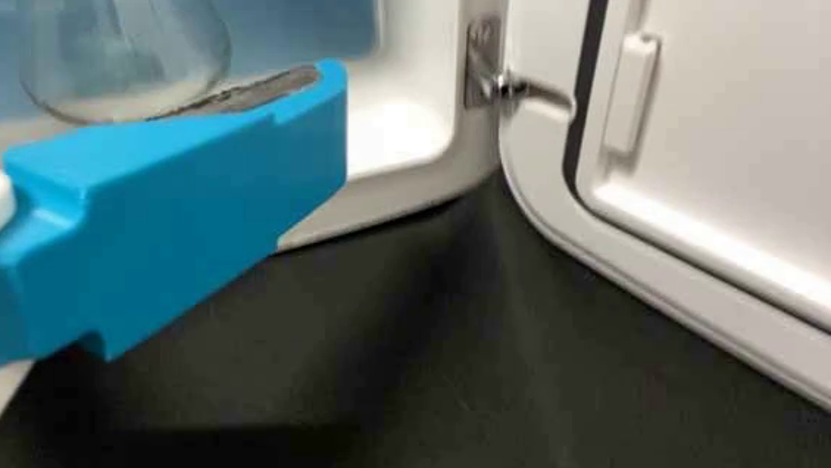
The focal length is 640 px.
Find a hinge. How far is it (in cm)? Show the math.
Pixel: (489, 84)
Edge pixels: (496, 15), (496, 102)
Span in pixels = 102 − 15 = 87 px
Actual span ≈ 2.9 cm
Distance = focal length × actual span / span in pixels = 640 × 2.9 / 87 = 21.3 cm
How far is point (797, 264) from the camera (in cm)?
16.4
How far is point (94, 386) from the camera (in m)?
0.198
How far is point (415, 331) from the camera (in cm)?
20.4
